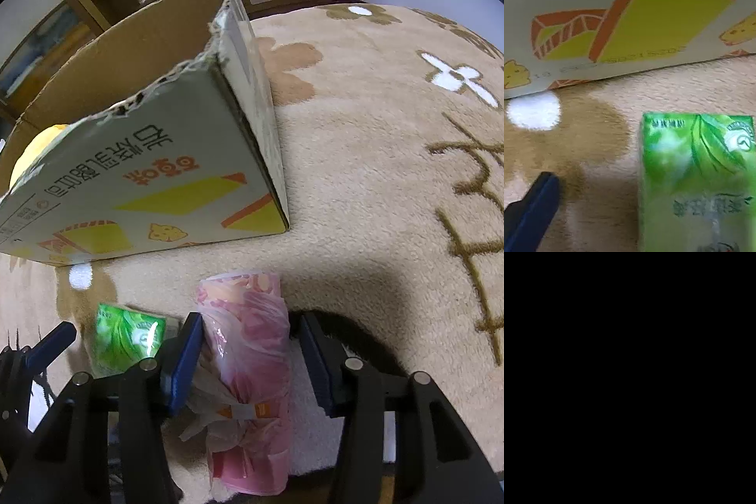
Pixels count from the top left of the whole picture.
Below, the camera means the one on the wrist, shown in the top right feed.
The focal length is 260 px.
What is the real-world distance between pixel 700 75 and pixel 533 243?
12.2 centimetres

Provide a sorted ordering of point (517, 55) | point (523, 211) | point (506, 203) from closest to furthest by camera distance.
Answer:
point (523, 211) → point (517, 55) → point (506, 203)

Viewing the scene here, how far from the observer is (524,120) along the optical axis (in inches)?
5.90

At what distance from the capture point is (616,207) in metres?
0.130

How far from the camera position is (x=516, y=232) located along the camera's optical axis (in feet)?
0.256

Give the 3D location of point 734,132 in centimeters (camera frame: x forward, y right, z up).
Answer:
(10.7, 4.4, -0.3)

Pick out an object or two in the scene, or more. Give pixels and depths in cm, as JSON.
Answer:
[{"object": "green tissue pack", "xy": [701, 199], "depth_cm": 9.8}]

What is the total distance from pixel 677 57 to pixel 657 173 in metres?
0.068

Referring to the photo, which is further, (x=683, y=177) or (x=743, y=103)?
(x=743, y=103)

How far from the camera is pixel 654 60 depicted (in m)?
0.138

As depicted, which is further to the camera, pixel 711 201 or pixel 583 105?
pixel 583 105

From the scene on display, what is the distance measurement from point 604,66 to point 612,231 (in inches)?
3.37

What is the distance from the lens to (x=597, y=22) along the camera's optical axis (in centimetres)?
10.1

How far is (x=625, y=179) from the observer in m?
0.134

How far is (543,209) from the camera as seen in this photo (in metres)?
0.102

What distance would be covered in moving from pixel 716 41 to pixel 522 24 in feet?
0.311

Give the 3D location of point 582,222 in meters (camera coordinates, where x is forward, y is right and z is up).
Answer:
(0.130, -0.025, -0.050)

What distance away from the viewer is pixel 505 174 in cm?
14.2
